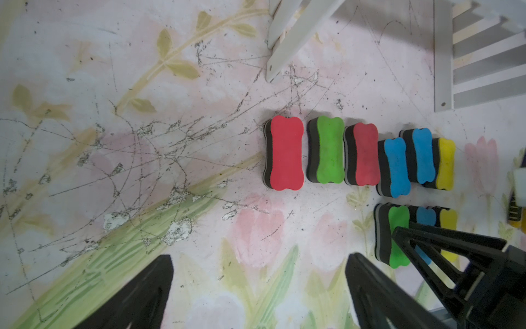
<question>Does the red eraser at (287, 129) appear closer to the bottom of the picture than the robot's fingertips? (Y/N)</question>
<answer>N</answer>
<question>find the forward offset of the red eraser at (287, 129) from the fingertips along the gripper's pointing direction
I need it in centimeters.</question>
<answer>12.1</answer>
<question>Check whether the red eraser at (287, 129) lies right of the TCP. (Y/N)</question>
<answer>Y</answer>
